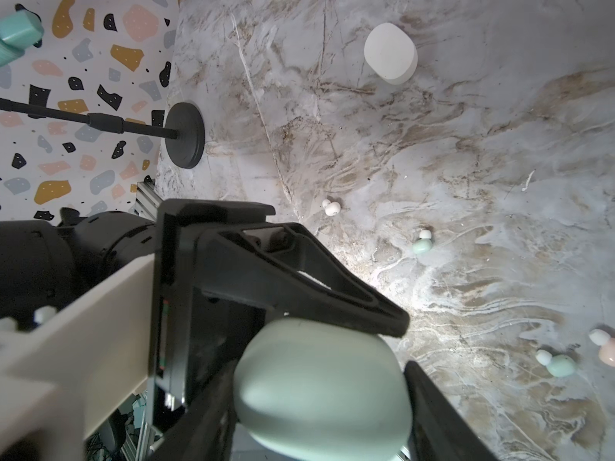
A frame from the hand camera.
Estimate how far from the lens the point at (200, 139) is. Tell me briefly. -> The point at (200, 139) sits about 19.1 inches away.
How far is the point at (318, 125) from where the picture was taken? Tell me briefly. -> That's 13.6 inches.
Which is nearer to us in this shot, the point at (574, 377) or the point at (475, 405)? Tell me briefly. -> It looks like the point at (574, 377) is nearer.
What's the distance between the point at (517, 30) and the point at (352, 160)? Tell me briefly. -> I get 7.4 inches.
Depth reading at the point at (431, 182)? Tell me briefly. -> Maybe 10.7 inches.
Quick one: depth of the point at (517, 30)? Tell me briefly. -> I'd estimate 8.5 inches.
What's the straight distance from the point at (475, 405) over to the point at (431, 182)? Tell me briefly. -> Somewhere around 9.1 inches.
